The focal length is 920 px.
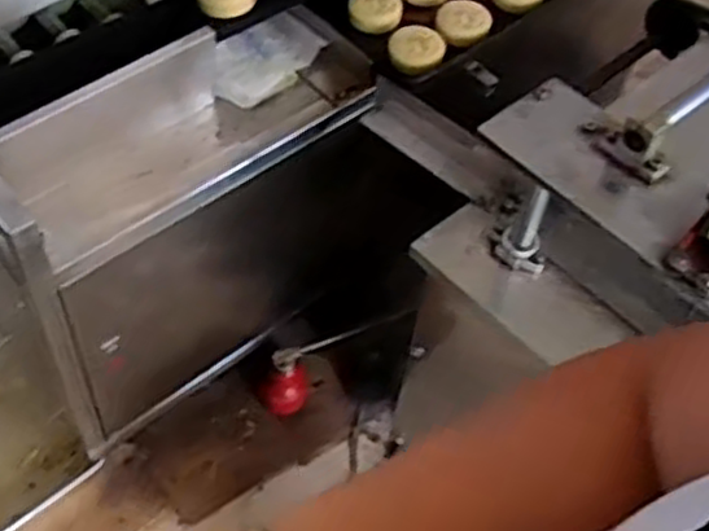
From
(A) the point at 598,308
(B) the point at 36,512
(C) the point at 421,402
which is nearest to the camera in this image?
(A) the point at 598,308

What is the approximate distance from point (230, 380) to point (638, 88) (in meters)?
0.811

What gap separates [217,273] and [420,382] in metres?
0.521

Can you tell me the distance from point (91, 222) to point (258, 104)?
27.4 centimetres

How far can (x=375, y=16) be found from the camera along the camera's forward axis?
48.72 inches

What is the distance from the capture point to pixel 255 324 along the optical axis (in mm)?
1659

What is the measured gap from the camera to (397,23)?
1241mm

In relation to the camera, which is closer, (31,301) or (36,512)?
(31,301)

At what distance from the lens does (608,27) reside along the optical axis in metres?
1.572

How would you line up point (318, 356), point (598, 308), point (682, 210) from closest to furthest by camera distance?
point (682, 210)
point (598, 308)
point (318, 356)

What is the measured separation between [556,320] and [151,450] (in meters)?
0.783

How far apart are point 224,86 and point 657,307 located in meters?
0.582

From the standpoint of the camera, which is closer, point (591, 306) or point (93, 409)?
point (591, 306)

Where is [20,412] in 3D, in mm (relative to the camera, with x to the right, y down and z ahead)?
(-575, 253, 1556)

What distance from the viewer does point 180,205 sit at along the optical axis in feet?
3.597

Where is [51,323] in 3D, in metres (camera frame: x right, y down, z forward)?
(-0.370, 0.071, 1.102)

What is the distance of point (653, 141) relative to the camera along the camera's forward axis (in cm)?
80.9

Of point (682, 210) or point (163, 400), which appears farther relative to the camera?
point (163, 400)

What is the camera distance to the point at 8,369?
5.164 ft

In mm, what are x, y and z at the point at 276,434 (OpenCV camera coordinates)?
(-135, 292, 1597)

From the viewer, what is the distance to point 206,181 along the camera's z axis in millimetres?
1112

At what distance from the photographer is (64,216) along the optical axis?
1.022 metres

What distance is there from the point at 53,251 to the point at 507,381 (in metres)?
0.552
